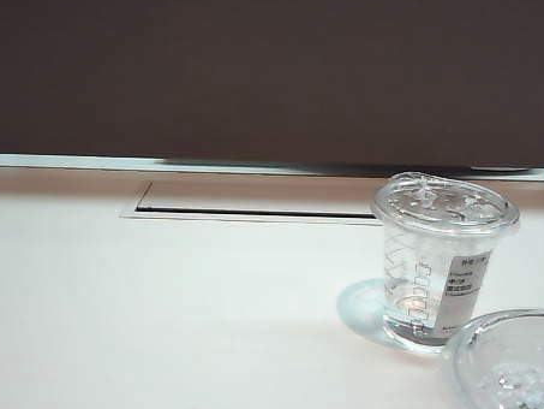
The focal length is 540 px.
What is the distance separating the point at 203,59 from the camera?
0.669 meters

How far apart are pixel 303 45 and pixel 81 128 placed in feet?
1.003

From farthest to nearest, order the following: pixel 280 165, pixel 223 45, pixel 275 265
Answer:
pixel 280 165 → pixel 223 45 → pixel 275 265

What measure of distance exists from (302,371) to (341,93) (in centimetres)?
40.3

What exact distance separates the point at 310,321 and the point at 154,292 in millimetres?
138

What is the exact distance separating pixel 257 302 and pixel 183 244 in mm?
130

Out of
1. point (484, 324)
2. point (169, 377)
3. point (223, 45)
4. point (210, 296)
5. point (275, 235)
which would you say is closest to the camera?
point (484, 324)

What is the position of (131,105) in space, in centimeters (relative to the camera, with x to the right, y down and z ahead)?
(-18.0, -12.7, 69.7)

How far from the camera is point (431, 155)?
2.365ft

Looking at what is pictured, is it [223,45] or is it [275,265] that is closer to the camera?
[275,265]

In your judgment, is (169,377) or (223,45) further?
(223,45)

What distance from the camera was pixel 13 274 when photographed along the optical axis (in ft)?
1.600

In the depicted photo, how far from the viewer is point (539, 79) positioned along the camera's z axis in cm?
67.3

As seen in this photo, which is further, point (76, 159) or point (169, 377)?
point (76, 159)

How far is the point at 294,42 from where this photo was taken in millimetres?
658

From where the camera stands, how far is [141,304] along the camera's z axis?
1.474 feet

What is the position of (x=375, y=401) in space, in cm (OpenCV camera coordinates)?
(6.8, 12.9, 35.6)

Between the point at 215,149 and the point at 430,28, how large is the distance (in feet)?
0.986

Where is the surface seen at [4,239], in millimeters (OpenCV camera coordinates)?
(-273, 36, 551)

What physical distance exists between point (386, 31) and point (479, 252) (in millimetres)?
374

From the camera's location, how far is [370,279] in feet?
1.649

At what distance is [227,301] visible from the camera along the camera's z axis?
0.460 meters

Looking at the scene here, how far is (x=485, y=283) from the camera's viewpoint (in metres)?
0.505
